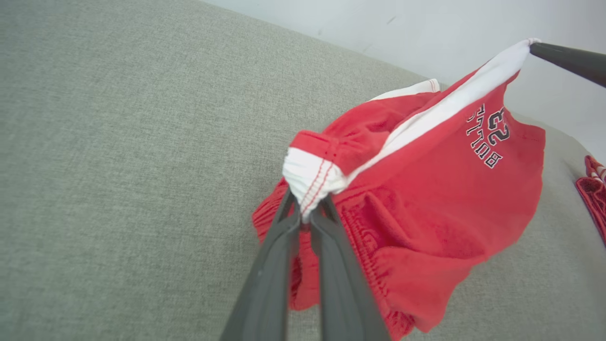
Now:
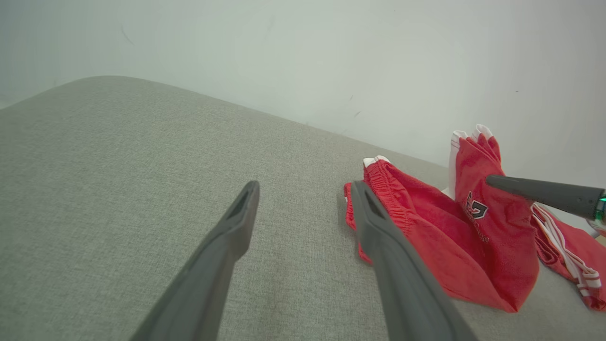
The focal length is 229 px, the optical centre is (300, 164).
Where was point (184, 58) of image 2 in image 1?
out of view
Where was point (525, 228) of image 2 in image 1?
moved
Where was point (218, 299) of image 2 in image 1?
on the gripper
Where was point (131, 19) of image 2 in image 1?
out of view
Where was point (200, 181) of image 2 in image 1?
[177, 195]
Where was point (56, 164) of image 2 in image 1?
out of view
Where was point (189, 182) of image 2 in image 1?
[156, 199]
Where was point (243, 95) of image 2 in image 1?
out of view
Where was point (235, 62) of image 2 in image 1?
out of view
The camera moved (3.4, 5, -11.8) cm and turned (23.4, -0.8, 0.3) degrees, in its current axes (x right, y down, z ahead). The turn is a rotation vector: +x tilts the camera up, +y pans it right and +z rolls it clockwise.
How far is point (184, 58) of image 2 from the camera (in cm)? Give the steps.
Same point in image 1: out of view, so can't triangulate
Estimated depth ≈ 50.6 cm
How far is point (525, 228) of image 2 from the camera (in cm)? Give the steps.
Same point in image 1: it moved, so can't triangulate
Estimated depth ≈ 20.0 cm
